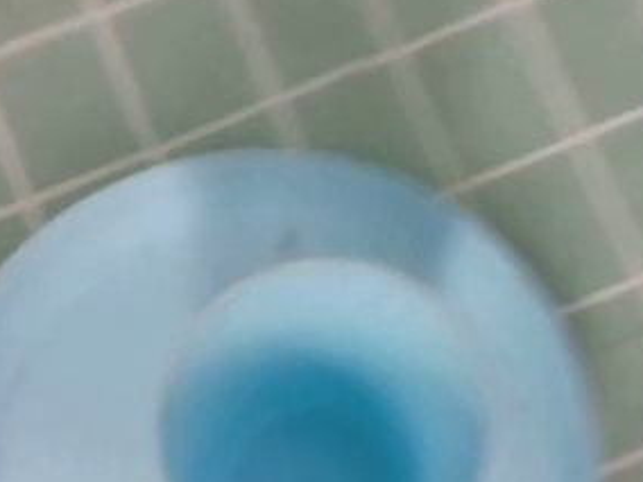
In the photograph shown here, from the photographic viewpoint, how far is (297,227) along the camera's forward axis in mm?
438

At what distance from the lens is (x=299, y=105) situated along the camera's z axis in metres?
0.463

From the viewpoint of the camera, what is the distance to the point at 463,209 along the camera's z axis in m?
0.454

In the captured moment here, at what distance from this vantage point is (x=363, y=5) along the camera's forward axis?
0.477 meters

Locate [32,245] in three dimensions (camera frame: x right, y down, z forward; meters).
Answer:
(-0.089, 0.001, 0.421)

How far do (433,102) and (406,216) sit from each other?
47 mm

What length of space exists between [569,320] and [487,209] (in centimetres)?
4.5

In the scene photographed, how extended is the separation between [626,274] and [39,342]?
19.1cm

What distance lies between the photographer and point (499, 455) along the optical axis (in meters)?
0.415

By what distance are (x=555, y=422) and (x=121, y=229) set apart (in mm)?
148

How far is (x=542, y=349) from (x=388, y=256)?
5.7 cm

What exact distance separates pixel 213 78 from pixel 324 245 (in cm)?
7.2

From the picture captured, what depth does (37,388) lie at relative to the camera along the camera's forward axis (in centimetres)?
41.6

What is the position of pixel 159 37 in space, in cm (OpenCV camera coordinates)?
(-5.5, -6.8, 46.9)

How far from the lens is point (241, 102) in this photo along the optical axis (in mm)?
462

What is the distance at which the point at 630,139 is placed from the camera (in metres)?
0.468

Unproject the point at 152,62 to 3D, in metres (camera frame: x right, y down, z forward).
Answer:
(-0.057, -0.060, 0.465)

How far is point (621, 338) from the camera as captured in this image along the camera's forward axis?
0.446 m
